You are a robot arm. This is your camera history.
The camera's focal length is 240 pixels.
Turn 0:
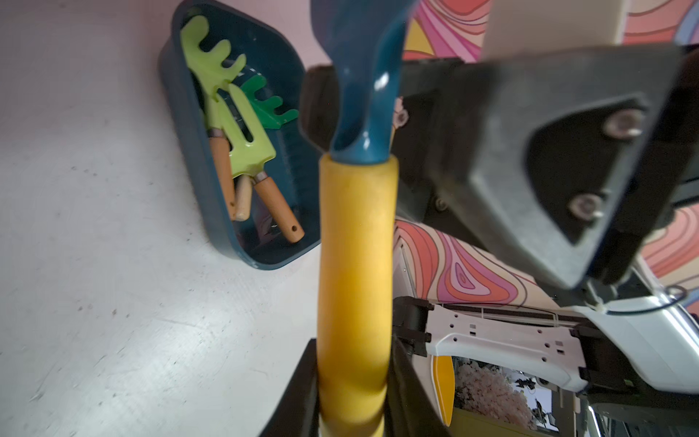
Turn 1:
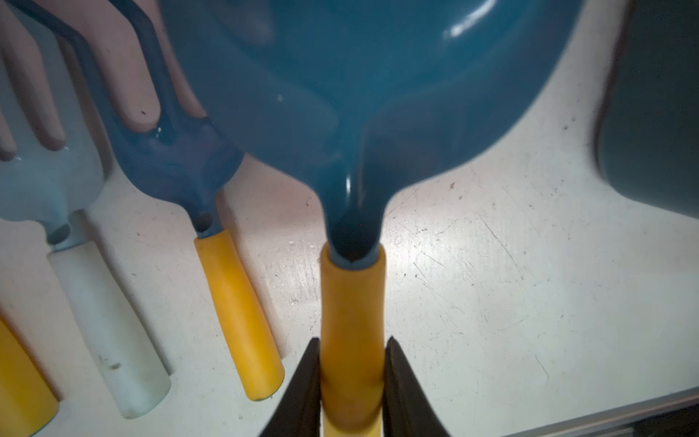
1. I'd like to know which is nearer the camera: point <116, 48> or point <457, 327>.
Point <116, 48> is closest.
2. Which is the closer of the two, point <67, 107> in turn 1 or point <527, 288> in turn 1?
It looks like point <67, 107> in turn 1 is nearer.
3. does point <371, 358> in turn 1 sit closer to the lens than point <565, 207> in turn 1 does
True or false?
True
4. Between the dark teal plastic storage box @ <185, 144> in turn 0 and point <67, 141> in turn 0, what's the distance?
Somewhere around 77 mm.
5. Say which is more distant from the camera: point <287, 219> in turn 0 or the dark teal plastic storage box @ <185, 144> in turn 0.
Probably point <287, 219> in turn 0.
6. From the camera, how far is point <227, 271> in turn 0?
Roughly 276 mm from the viewpoint.
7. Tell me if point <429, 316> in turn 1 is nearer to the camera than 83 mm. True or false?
False
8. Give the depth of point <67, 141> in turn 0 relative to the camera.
180 mm or so.
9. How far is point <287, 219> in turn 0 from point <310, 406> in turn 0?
Estimated: 239 mm.
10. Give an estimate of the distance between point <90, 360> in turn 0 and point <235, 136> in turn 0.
Around 215 mm.
